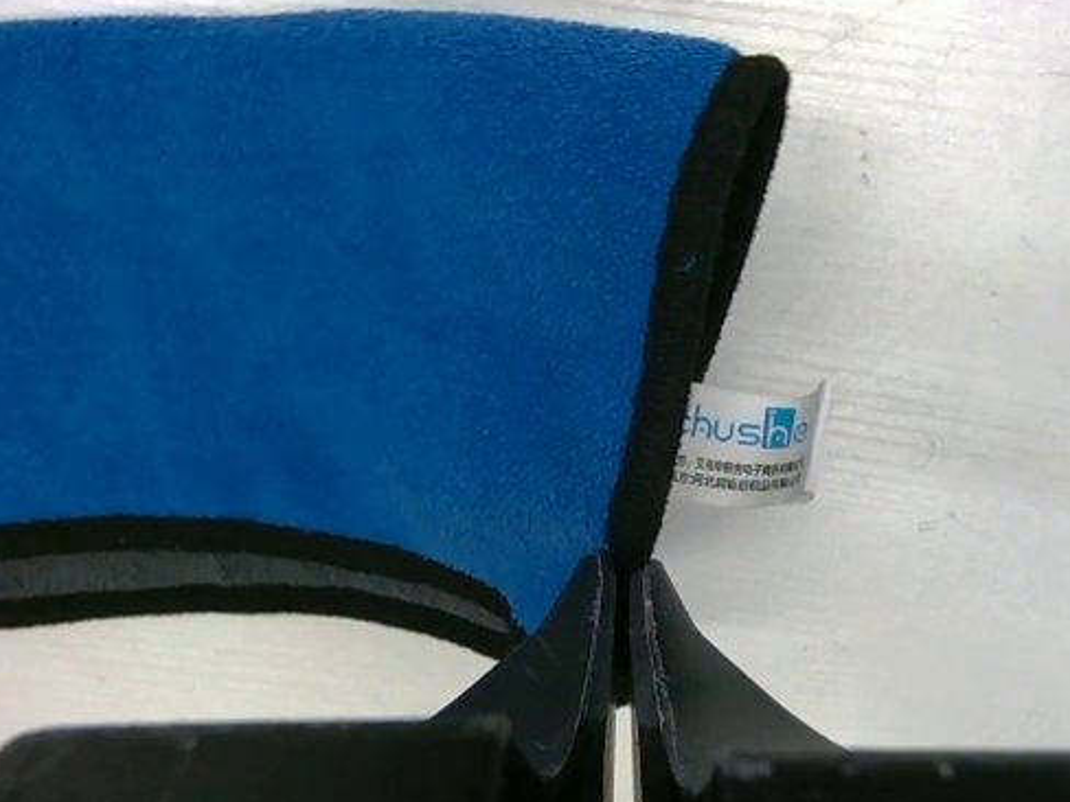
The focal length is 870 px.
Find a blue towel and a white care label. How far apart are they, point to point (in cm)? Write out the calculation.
Blue towel: at (314, 310), depth ~ 20.4 cm
White care label: at (748, 445), depth ~ 22.3 cm
Offset in the image plane ~ 11.0 cm
Depth offset = 22.3 - 20.4 = 1.9 cm
Straight-line distance = sqrt(offset in the image plane**2 + depth offset**2) = sqrt(11.0**2 + 1.9**2) = 11.2 cm
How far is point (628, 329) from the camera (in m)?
0.173
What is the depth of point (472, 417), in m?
0.195
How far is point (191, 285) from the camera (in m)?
0.207
